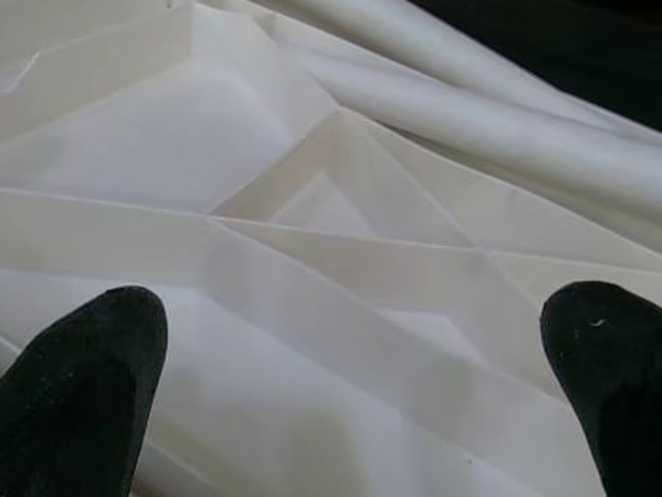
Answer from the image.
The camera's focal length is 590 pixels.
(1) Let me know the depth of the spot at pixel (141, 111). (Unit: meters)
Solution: approx. 0.236 m
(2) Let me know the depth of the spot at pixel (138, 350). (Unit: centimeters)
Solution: approx. 8.6 cm
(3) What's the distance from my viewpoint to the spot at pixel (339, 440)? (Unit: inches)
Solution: approx. 6.4 in
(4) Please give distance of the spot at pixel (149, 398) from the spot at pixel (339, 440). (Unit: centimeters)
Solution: approx. 8.0 cm
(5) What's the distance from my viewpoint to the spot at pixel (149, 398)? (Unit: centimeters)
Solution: approx. 9.5 cm
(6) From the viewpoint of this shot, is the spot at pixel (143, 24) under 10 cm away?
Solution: nope
